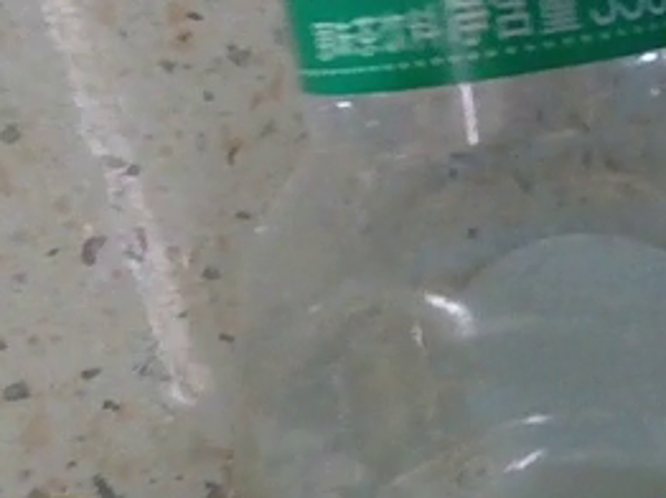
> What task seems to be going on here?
The camera is very close to a bottle, maybe to pick it up or put it down, but the task isn't clear from this photo.
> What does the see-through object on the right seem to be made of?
It looks like clear plastic.
> Could you estimate how far the spot at pixel column 163, row 362 is from the camera? A rough figure will do.
About 134 millimeters
> What is the Euclidean distance between the spot at pixel column 390, row 359 and the green-labelled bottle at column 519, row 143? A rough figure will do.
About 18 millimeters
> The green-labelled bottle at column 519, row 143 is how far from the camera? A rough figure will do.
About 70 millimeters
> How far away from the viewer does the spot at pixel column 62, row 486 sit? A rough figure will do.
About 142 millimeters
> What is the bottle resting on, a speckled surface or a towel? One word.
Surface
